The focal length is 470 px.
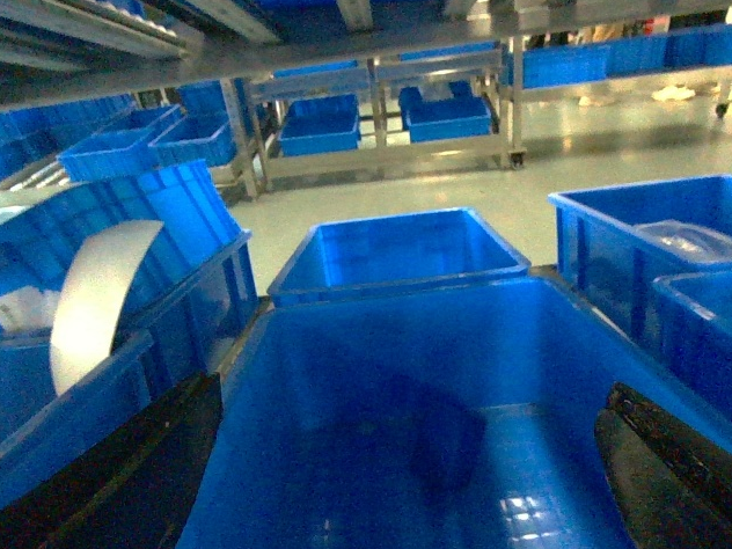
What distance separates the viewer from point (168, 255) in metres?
0.664

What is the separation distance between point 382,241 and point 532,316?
48.2 centimetres

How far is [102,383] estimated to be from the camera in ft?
1.388

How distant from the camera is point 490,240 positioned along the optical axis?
2.337 feet

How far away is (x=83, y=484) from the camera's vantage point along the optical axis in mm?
70

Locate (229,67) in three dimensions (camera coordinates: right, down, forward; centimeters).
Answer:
(-22.4, -34.1, 77.8)

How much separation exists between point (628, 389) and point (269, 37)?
75.7 centimetres

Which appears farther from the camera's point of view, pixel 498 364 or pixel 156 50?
pixel 156 50

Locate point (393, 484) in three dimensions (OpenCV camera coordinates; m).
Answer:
(0.027, 0.209, 0.456)

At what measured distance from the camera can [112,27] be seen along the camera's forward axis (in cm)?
59.5

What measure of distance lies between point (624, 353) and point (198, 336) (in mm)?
548

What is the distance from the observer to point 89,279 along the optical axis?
1.610ft

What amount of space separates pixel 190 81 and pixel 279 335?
1.741 ft

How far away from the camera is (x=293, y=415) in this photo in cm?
52.2

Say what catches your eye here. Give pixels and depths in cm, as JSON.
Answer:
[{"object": "curved white strip", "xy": [97, 297], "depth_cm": 48.1}]

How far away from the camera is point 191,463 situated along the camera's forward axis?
0.282 ft

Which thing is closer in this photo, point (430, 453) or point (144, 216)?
point (430, 453)
